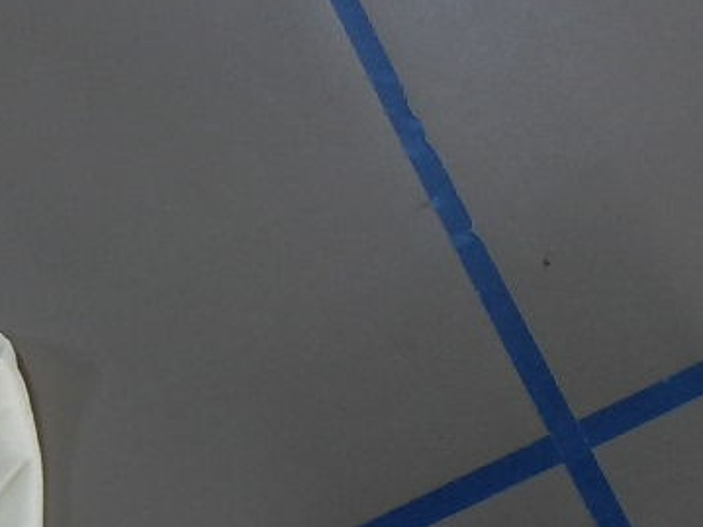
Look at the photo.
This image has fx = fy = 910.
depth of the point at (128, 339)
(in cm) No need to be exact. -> 35 cm.
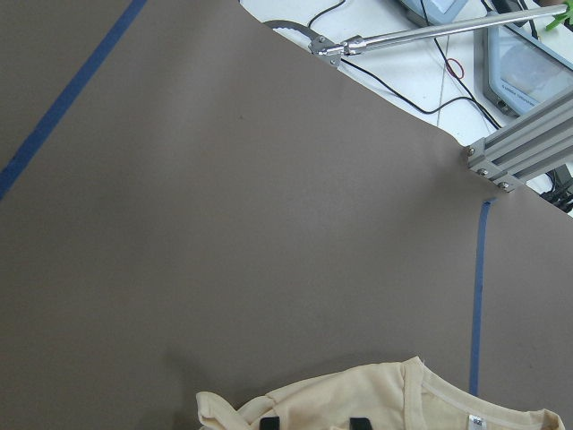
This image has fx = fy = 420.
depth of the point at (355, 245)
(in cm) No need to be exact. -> 37 cm.
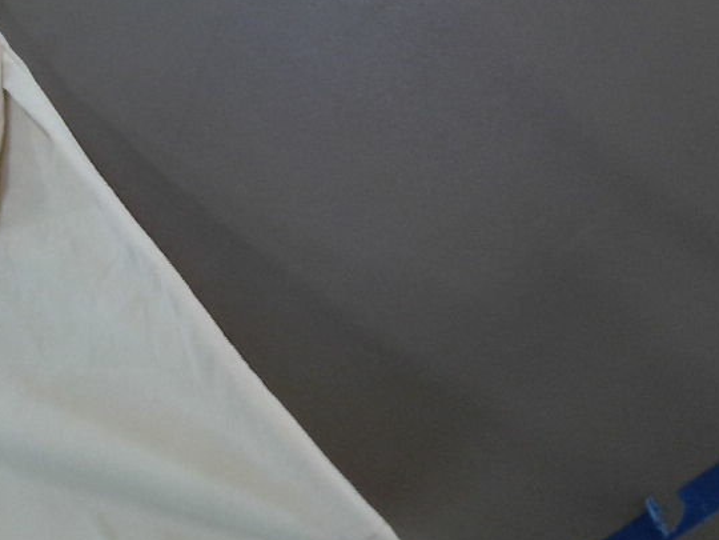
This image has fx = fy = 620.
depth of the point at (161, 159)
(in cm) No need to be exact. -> 25 cm.
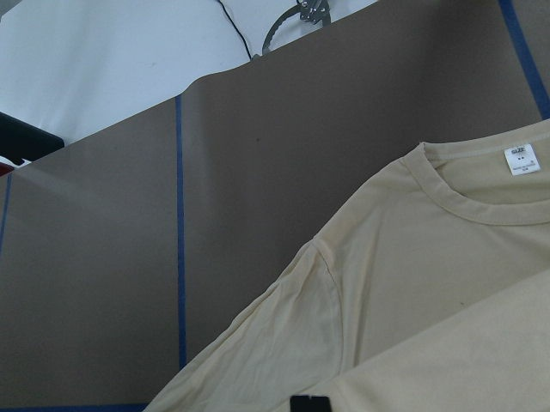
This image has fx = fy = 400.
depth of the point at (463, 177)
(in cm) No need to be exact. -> 35 cm.
